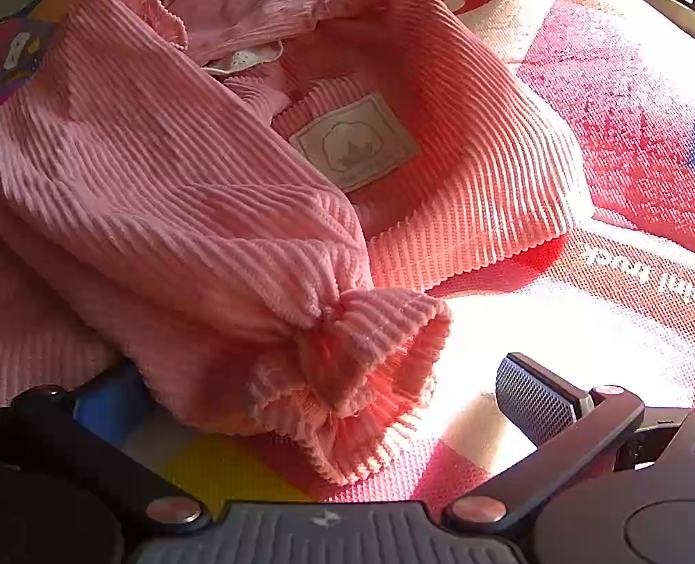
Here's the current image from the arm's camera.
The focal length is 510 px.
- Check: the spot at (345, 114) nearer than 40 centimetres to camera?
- Yes.
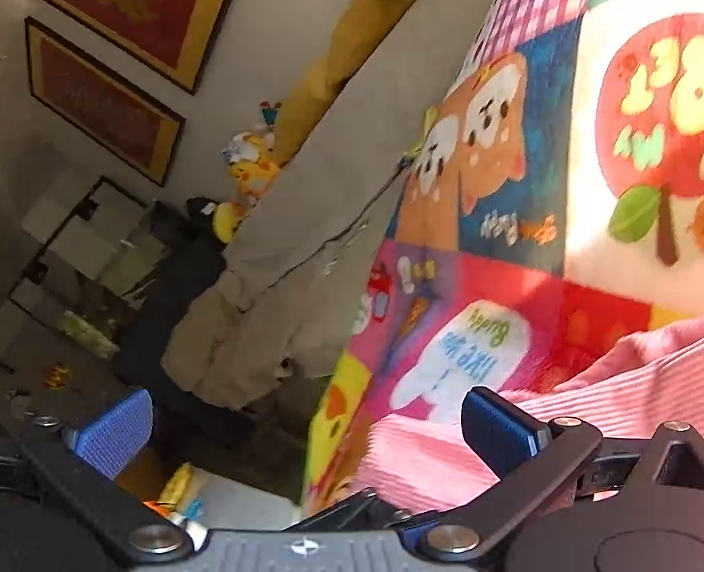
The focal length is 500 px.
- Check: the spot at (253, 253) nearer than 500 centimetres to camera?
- Yes.
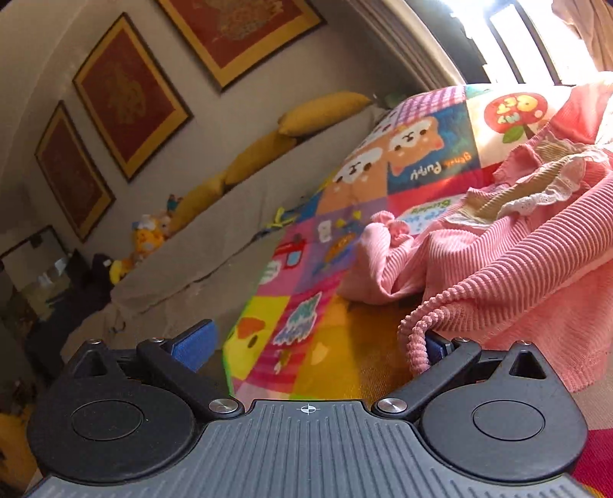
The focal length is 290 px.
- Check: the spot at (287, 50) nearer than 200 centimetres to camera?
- Yes.
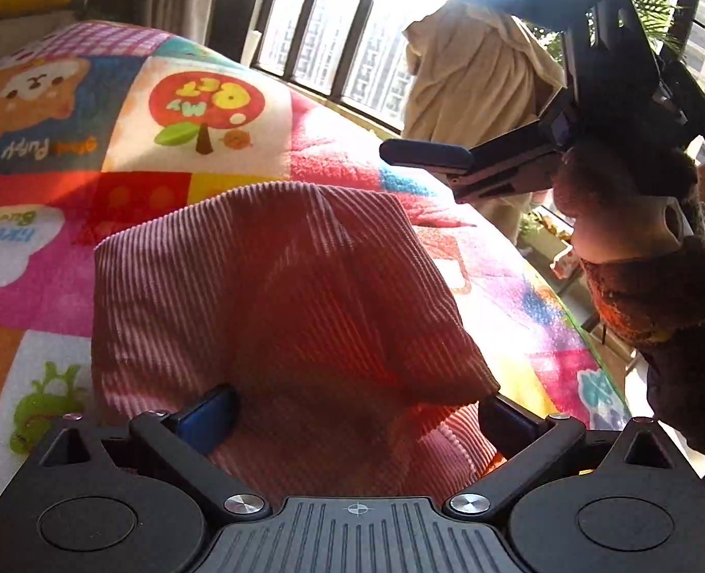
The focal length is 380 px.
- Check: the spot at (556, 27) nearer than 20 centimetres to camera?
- Yes.
